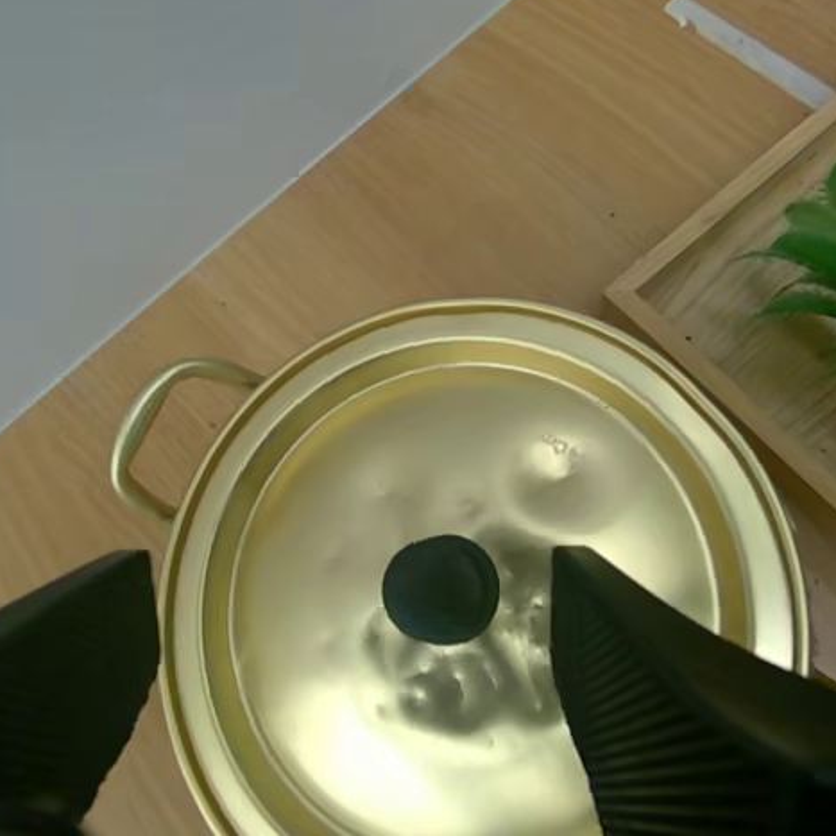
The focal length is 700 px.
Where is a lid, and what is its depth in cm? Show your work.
Position in the image: (514, 428)
Opposite edges: (169, 568), (797, 568)
Apparent size = 797 − 169 = 628 px
Actual size ≈ 16.7 cm
Depth = focal length × actual size / apparent size = 700 × 16.7 / 628 = 18.6 cm
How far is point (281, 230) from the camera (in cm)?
31.7
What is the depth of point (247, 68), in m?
0.264
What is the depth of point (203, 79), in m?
0.255
